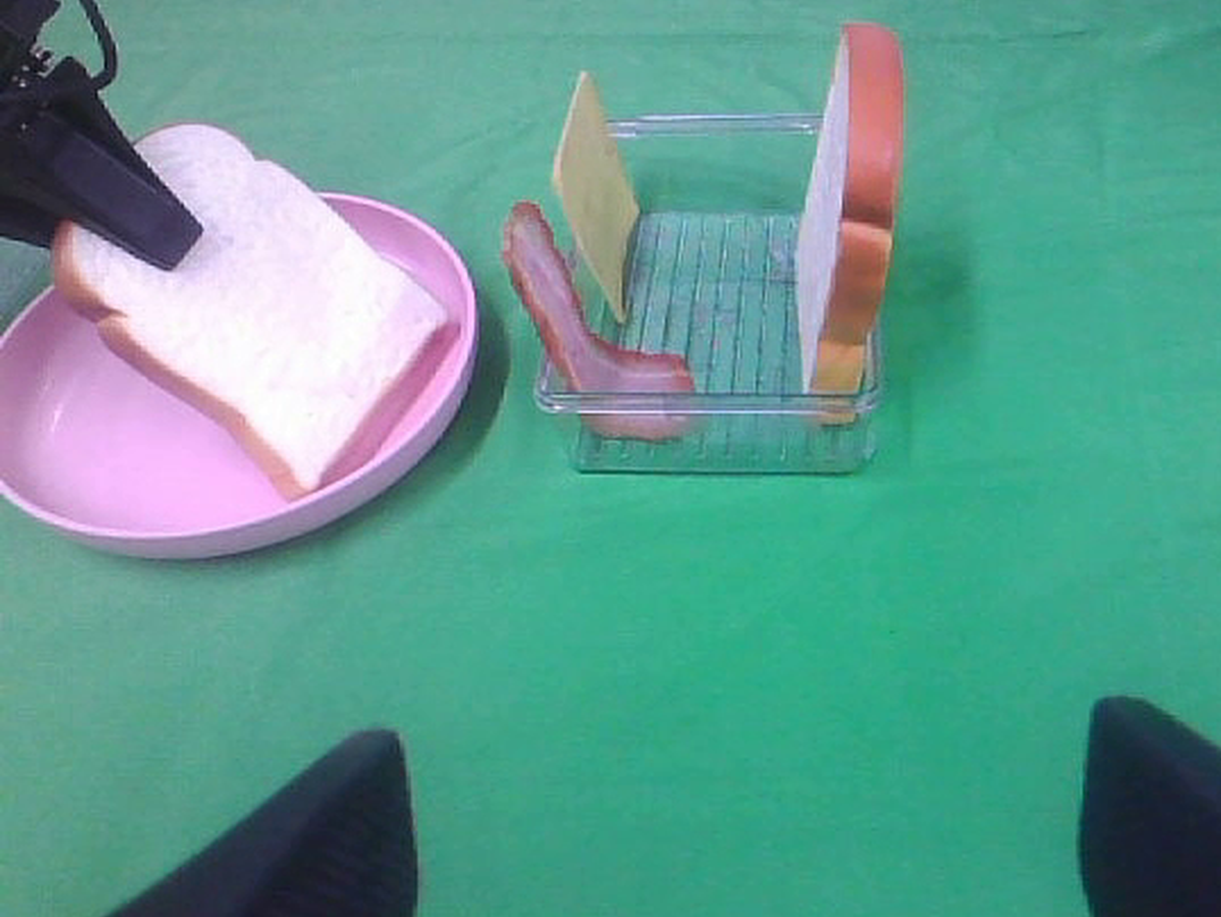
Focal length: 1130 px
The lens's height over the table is 349 millimetres.
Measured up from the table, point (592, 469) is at 0 millimetres.
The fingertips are 234 millimetres off the table.
